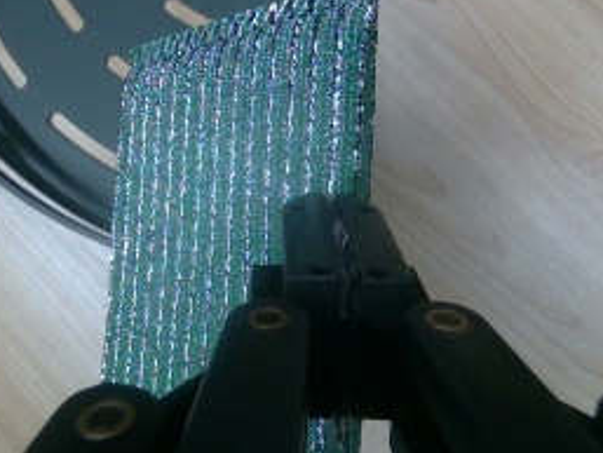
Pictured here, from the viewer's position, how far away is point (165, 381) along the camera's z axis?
6.33 inches

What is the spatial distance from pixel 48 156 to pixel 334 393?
21.6 cm

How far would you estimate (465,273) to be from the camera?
0.238 m

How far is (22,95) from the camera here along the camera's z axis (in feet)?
0.805

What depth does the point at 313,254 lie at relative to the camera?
8.7 centimetres

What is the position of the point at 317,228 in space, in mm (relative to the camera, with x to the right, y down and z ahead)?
(3, 0, 96)

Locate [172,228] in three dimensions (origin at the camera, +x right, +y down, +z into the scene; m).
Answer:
(-0.041, 0.001, 0.162)

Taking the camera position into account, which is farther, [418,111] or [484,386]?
[418,111]

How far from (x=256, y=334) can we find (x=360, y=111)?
0.212 ft

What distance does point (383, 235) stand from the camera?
92 millimetres

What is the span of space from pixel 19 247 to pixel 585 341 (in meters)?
0.270

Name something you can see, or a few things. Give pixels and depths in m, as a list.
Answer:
- dark fan-shaped tray (73, 41): 0.246 m
- flat foil sheet (249, 170): 0.142 m

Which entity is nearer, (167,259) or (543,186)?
(167,259)

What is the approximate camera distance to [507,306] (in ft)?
0.779

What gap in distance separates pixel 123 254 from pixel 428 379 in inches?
5.21

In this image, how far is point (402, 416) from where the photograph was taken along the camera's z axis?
0.077m

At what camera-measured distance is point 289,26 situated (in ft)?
0.437

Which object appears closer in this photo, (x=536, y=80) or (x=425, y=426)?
(x=425, y=426)
